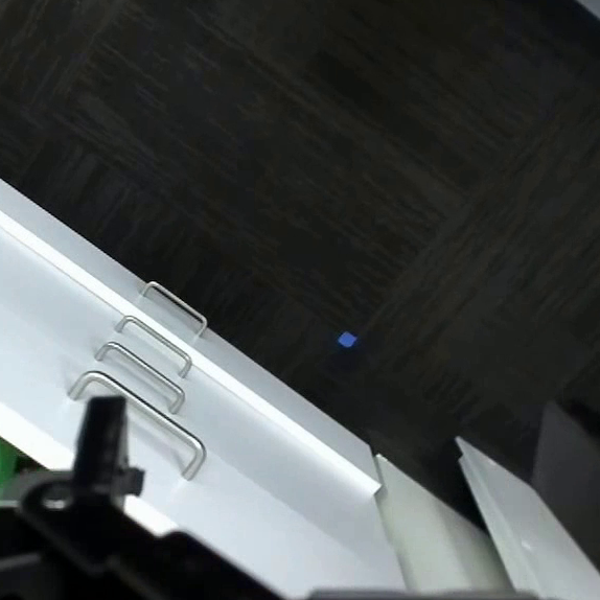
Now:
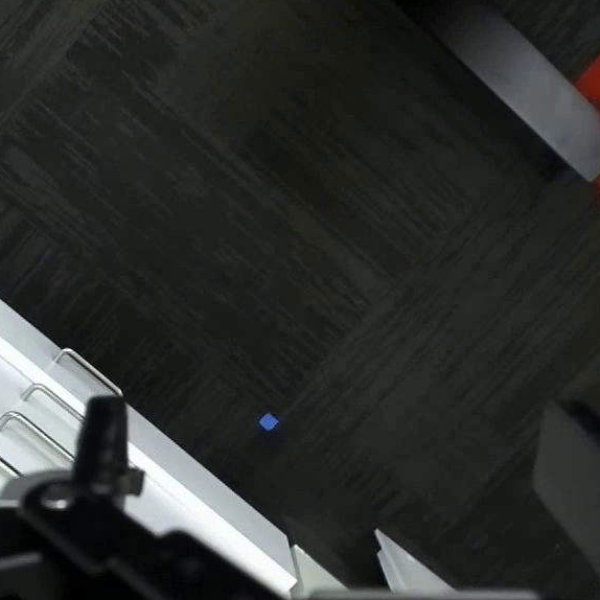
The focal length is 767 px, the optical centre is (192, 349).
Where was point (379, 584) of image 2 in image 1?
[462, 492]
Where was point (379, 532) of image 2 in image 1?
[460, 439]
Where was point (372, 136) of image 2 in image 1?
[439, 48]
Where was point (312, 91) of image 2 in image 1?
[374, 7]
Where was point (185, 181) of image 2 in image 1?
[253, 111]
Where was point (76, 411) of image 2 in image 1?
[166, 340]
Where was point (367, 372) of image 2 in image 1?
[443, 286]
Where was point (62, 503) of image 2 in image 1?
on the gripper
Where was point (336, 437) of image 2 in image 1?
[414, 350]
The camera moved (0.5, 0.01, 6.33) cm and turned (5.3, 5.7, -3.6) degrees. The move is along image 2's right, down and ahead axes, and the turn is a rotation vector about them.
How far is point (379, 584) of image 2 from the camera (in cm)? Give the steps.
Same point in image 1: (462, 492)
Lens distortion: small
Corrected for the turn = (462, 492) rotated by (-5.3, -5.7, 3.6) degrees = (372, 576)
Disparity in y = 576 − 584 = -8 px, too small to triangulate
Depth ≈ 127.4 cm
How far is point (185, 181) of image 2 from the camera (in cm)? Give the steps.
Same point in image 1: (253, 111)
Lens distortion: small
Corrected for the turn = (253, 111) rotated by (-5.3, -5.7, 3.6) degrees = (188, 189)
Disparity in y = 189 − 181 = 8 px, too small to triangulate
Depth ≈ 116.9 cm
